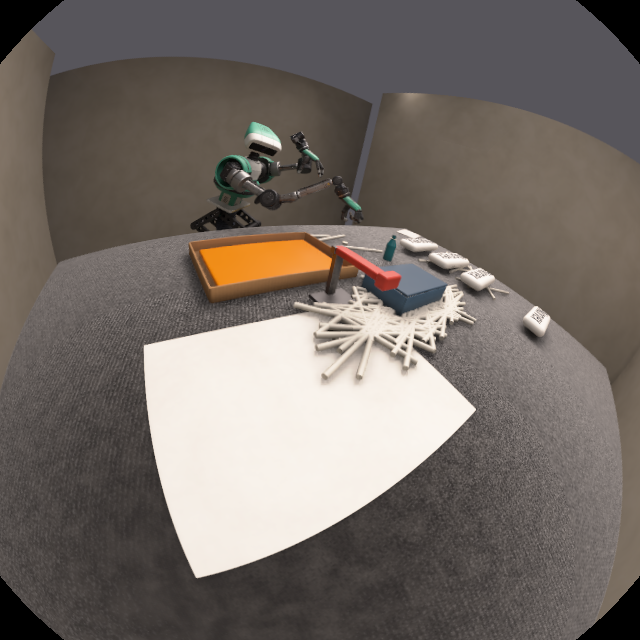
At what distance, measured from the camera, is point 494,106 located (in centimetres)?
127.3

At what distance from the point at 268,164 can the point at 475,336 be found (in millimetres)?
1530

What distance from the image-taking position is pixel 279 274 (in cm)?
76.1

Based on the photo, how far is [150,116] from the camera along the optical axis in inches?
57.73

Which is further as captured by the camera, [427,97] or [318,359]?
[427,97]

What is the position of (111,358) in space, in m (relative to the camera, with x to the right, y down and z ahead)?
(-0.451, 0.083, 0.396)

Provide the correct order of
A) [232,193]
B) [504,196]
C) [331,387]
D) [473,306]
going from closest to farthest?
[331,387], [473,306], [232,193], [504,196]

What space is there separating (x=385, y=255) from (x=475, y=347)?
622 mm

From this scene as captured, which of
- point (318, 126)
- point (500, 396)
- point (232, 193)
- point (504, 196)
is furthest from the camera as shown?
point (318, 126)

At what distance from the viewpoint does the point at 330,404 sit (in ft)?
1.436

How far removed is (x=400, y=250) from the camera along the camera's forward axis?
1347 mm

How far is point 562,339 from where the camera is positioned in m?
0.929

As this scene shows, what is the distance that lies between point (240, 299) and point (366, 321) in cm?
34.9

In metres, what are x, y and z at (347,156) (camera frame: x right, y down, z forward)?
(0.413, -2.454, 3.133)

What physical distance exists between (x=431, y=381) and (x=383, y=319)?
0.221 m

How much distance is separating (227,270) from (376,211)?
8.770 ft

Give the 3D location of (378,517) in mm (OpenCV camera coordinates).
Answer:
(87, 293, 277)

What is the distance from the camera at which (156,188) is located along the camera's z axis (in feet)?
6.601

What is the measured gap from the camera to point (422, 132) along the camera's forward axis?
2006mm

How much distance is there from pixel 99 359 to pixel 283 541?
1.650ft

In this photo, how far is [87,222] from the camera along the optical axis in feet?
5.490

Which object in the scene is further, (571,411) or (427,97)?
(427,97)

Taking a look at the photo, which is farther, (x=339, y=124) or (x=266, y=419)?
(x=339, y=124)
